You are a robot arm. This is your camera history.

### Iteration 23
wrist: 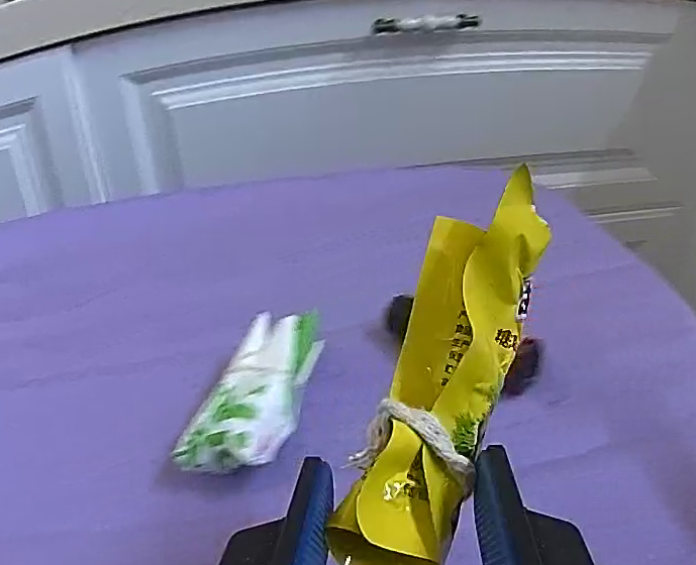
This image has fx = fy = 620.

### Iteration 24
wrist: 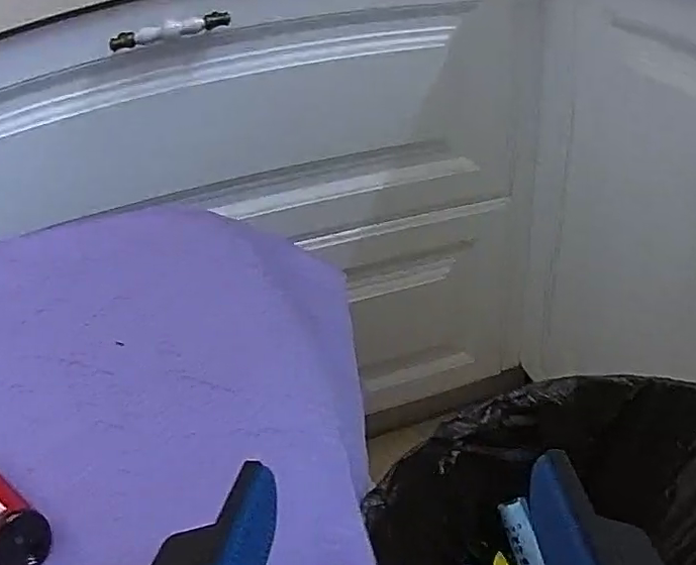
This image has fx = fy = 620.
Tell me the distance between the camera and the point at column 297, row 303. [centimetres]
The depth is 30.1 centimeters.
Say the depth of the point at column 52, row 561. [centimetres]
Estimated at 16.6 centimeters.
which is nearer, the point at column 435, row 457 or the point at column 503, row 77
The point at column 435, row 457, by the look of it.
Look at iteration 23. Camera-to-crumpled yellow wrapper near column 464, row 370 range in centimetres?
11.8 centimeters, roughly.
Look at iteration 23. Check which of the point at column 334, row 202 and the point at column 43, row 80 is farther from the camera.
I think the point at column 43, row 80.
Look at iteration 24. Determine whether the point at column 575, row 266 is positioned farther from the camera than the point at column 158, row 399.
Yes
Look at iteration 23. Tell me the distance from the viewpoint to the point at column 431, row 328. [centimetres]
Its depth is about 12.4 centimeters.
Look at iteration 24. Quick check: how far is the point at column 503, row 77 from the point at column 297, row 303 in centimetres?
Straight line: 50.9 centimeters.
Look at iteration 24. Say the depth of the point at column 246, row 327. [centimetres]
The point at column 246, row 327 sits about 26.2 centimeters away.
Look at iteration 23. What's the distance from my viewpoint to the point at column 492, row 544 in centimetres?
Roughly 9.2 centimeters.
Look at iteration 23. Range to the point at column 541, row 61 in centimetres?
Its depth is about 68.8 centimeters.
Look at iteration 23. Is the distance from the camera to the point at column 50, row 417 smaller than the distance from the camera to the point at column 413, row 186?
Yes
